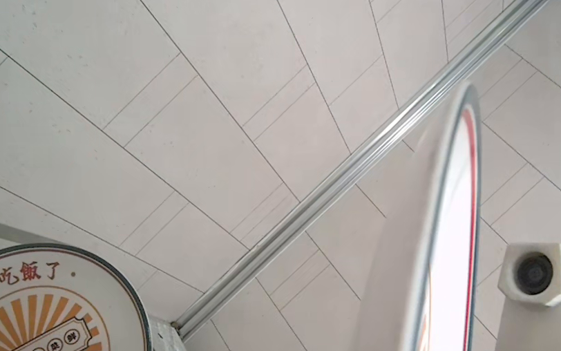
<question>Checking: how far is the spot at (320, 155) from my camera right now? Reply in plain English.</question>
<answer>The photo places the spot at (320, 155) at a depth of 86.6 cm.</answer>
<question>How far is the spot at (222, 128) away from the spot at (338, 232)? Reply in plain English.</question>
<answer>The actual distance between the spot at (222, 128) and the spot at (338, 232) is close to 30.9 cm.</answer>
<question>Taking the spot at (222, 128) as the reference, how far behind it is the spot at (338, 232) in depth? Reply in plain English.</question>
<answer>Relative to the camera, the spot at (338, 232) is deeper than the spot at (222, 128) by 17.6 cm.</answer>
